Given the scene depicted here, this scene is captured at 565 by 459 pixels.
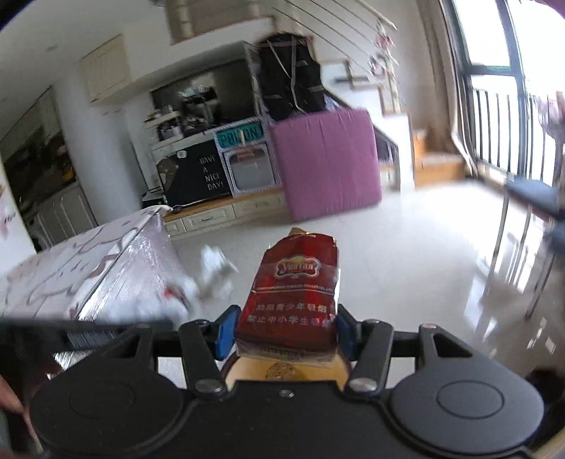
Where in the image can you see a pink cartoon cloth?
[88,268]

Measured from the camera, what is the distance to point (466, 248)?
1.32 meters

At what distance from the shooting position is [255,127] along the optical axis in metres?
1.82

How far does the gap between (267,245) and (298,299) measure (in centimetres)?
171.1

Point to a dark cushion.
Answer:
(530, 197)

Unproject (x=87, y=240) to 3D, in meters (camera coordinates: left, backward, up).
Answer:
(0.533, -0.546, 0.011)

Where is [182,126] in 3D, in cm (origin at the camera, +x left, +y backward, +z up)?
(89.0, -191.3, 99.3)

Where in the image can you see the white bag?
(211, 272)

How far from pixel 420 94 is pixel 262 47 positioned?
1619 millimetres

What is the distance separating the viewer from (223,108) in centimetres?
209.4

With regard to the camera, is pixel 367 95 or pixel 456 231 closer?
pixel 456 231

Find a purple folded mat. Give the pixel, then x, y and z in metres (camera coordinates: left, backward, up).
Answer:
[325, 162], at (-0.255, -1.782, 0.579)

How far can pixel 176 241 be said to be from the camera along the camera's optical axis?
222.5 centimetres

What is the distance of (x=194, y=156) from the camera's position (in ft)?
6.51

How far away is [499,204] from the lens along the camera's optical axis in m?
1.59

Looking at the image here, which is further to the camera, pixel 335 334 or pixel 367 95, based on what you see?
pixel 367 95

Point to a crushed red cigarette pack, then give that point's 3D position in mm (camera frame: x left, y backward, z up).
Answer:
[292, 296], at (-2, -125, -25)

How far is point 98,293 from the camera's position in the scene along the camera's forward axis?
332mm

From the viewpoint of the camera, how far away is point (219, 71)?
6.306 ft

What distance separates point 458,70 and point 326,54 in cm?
133.4

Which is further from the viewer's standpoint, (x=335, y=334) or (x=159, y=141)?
(x=159, y=141)

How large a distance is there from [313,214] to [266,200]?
16.58 inches
